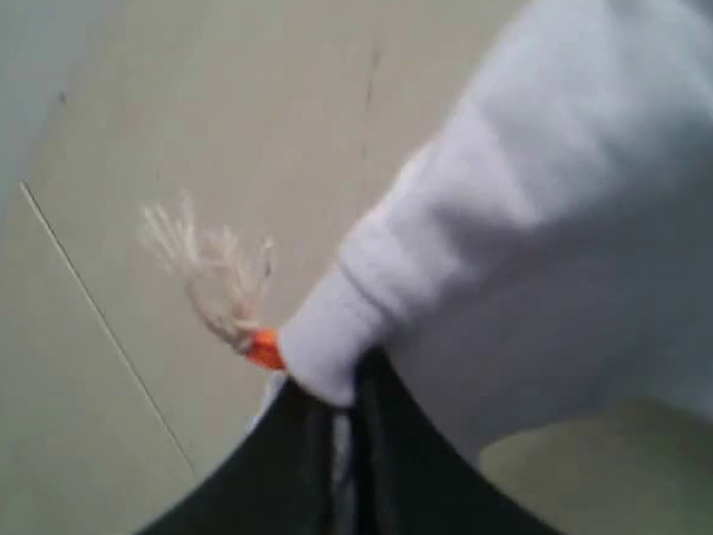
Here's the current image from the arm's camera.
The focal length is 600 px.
### Give me the depth of the point at (60, 332). A rough figure will do.
0.64 metres.

### Say the depth of the point at (343, 83). A rough figure will do.
0.45 metres.

### Distance of the point at (64, 5) from the lens? A rough figure will do.
0.59 metres.

### Identify whichever of the point at (295, 92) and the point at (558, 483) lies farther from the camera.
The point at (295, 92).

### Estimate the true distance between the point at (295, 92) and the point at (312, 6). A rough figure will do.
0.07 metres.

